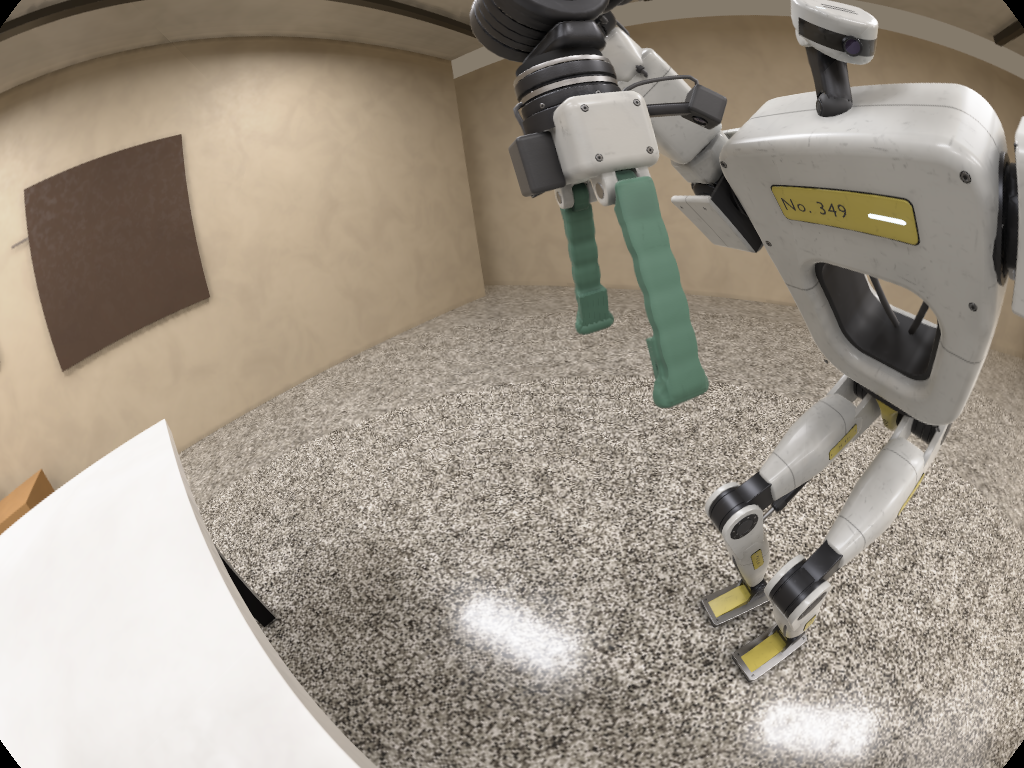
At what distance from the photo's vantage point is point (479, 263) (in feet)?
14.979

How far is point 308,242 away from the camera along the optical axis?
2.711 meters

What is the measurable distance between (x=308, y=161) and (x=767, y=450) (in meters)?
3.795

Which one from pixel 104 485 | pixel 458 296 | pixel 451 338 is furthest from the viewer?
pixel 458 296

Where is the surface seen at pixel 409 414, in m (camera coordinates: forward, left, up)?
(2.170, 0.608, -0.181)

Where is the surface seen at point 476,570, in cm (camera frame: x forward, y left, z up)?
(114.0, 11.8, -61.9)

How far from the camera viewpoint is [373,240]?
3.253m

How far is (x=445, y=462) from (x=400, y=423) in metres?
0.520

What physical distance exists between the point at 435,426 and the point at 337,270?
1.962 metres

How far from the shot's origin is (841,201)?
0.269m

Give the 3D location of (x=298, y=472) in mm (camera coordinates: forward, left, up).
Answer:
(1737, 1133, -470)

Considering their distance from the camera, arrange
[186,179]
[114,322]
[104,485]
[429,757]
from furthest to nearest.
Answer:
[186,179] > [114,322] > [429,757] > [104,485]

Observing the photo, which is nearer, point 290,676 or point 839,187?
point 290,676

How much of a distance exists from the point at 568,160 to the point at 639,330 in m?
2.969

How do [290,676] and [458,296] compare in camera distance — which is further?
[458,296]

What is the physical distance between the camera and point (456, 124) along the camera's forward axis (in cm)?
373.7

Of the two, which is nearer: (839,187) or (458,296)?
(839,187)

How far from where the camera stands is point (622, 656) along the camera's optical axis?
79.4cm

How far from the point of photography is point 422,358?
9.809 ft

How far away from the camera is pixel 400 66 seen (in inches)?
113.46

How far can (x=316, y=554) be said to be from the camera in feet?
4.036

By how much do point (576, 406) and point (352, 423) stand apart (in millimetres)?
1338

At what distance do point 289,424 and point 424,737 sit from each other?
2.156 meters
